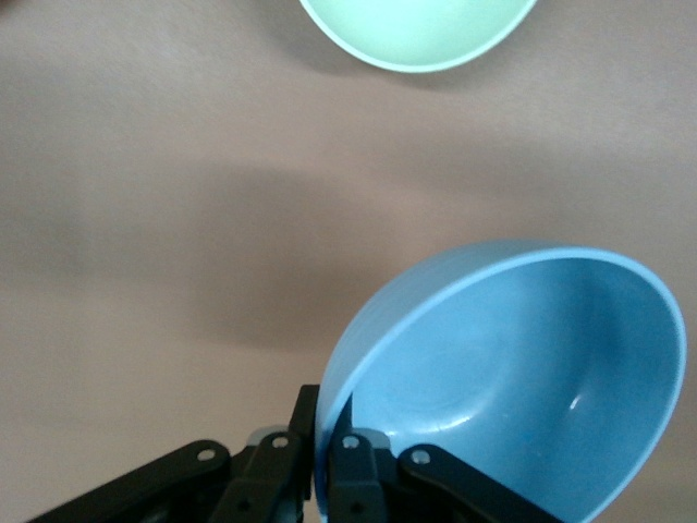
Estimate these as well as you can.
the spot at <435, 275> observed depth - 128 mm
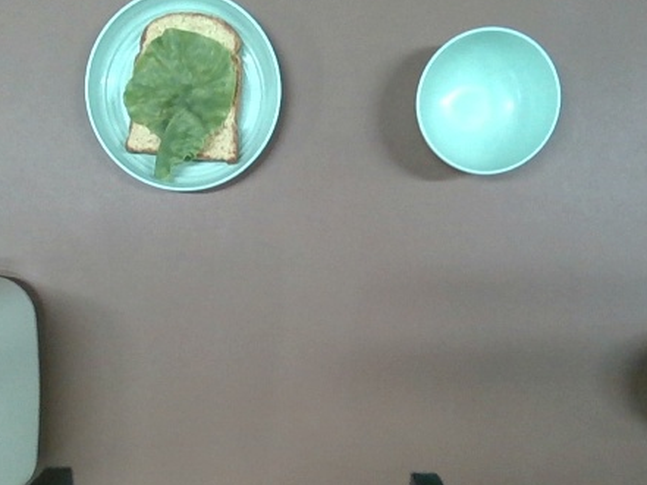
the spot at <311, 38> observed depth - 602 mm
